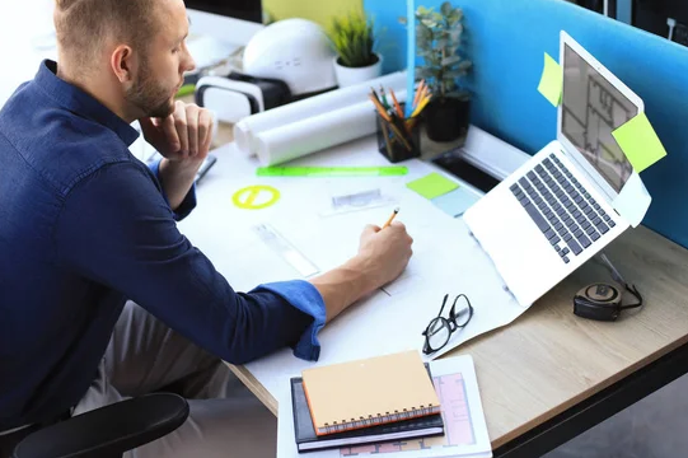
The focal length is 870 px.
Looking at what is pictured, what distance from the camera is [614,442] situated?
205 centimetres

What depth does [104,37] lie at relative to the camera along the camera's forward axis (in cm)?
131

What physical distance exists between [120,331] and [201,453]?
0.44m

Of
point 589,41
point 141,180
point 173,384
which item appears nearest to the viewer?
point 141,180

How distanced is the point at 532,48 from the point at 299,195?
55 centimetres

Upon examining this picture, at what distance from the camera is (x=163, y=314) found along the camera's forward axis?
4.19ft

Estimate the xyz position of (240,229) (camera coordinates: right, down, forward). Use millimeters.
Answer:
(-200, 1, 1685)

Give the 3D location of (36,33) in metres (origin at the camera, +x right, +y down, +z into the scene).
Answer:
(-1.04, -0.66, 2.93)

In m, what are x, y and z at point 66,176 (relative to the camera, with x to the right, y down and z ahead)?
(-0.39, -0.08, 1.24)

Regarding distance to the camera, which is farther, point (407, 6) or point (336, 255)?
point (407, 6)

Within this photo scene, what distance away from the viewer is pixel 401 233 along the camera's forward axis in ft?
4.99

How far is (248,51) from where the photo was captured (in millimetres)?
2194

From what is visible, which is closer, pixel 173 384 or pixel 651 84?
pixel 651 84

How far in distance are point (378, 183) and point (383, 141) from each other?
13cm

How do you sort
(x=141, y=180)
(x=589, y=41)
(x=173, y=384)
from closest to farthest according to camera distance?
1. (x=141, y=180)
2. (x=589, y=41)
3. (x=173, y=384)

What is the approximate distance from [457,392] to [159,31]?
2.34 ft

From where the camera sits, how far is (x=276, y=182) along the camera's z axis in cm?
184

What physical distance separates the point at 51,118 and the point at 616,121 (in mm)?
867

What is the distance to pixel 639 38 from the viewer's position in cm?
143

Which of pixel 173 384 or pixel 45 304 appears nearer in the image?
pixel 45 304

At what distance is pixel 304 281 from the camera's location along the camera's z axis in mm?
1406

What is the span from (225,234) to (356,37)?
2.24 feet

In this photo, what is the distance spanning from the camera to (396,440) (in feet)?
3.84
